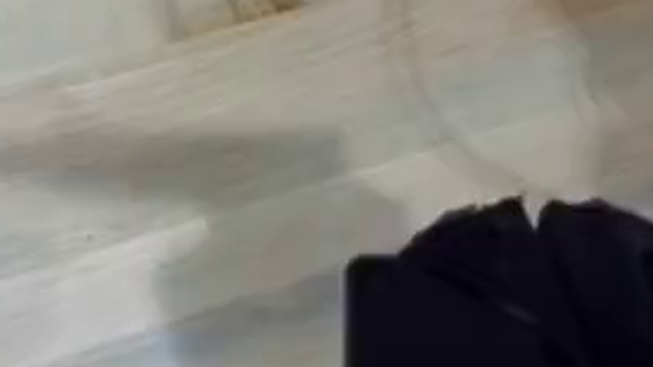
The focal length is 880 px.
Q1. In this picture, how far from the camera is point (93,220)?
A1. 446mm.

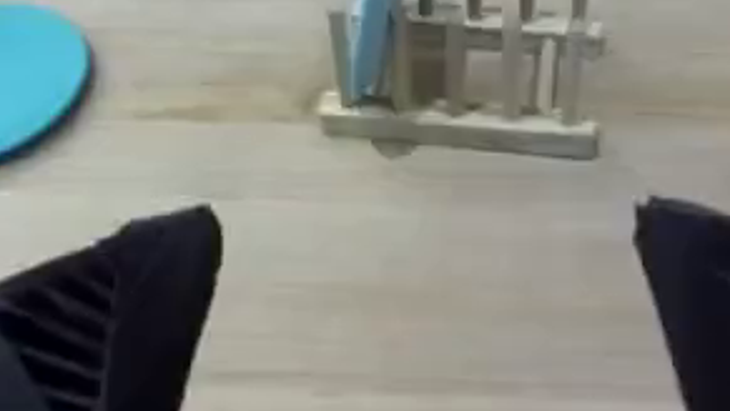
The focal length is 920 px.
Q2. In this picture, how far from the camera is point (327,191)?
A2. 414mm.

